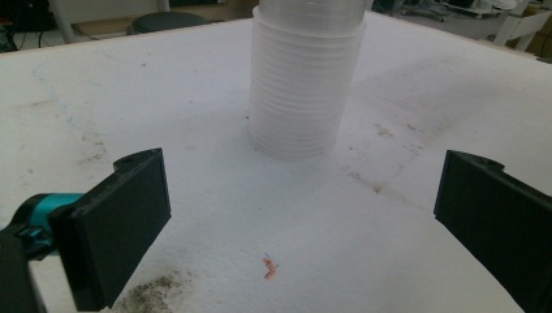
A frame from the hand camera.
From where this photo was taken, how far away is the spot at (448,145)? In millimeters, please. Digits only.
239
Can you tell how far the spot at (462,133) is from the camera? In millimeters, please. Digits only.
257
Tell me if the spot at (534,121) is beyond 500 mm from the camera. Yes or no?
no
Estimate the distance between the camera and the spot at (30,24). In millimeters, please. Digits only.
1485
is the spot at (216,16) behind the spot at (328,281) depth-wise
Yes or no?
yes
